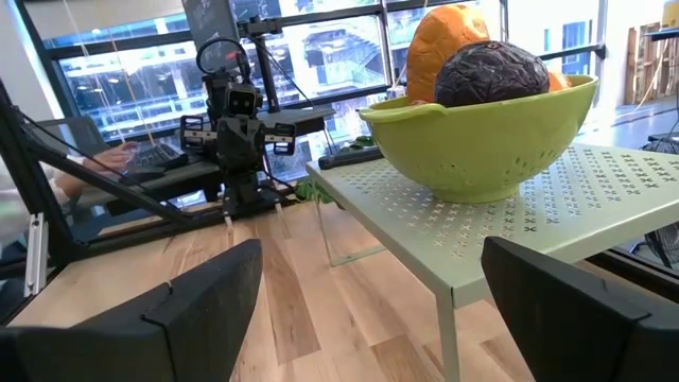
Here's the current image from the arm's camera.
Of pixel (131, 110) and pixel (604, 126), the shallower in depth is pixel (131, 110).
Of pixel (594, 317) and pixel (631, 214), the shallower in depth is pixel (594, 317).
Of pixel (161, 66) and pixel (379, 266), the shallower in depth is pixel (379, 266).
